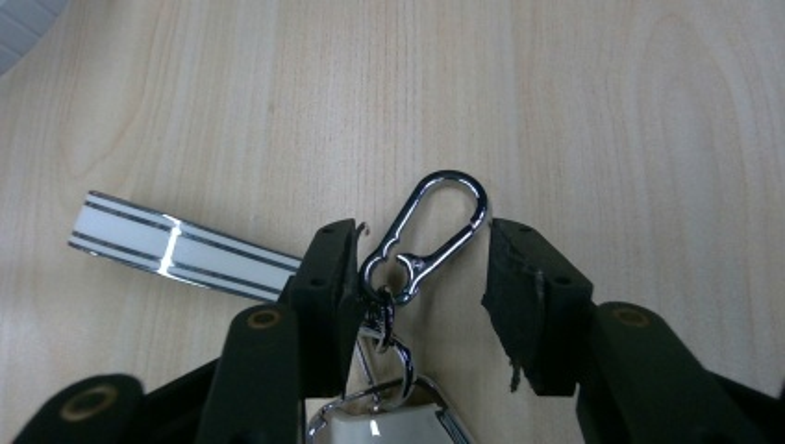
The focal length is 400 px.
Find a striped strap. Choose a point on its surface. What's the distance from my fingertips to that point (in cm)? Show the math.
Where the fingertips would meet: at (426, 248), depth ≈ 11.4 cm
Striped strap: at (174, 248), depth ≈ 11.1 cm
Forward = object depth − fingertip depth = 11.1 − 11.4 = -0.3 cm
Right of the fingertips ≈ -7.0 cm
Down from the fingertips ≈ 0.0 cm
Total distance = √(forward² + right² + down²) = √((-0.3)² + (-7.0)² + 0.0²) = 7.0 cm
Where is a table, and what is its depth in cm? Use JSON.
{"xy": [600, 119], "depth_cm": 12.1}
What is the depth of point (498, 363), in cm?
11.1
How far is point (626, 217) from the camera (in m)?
0.114
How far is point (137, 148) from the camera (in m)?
0.140
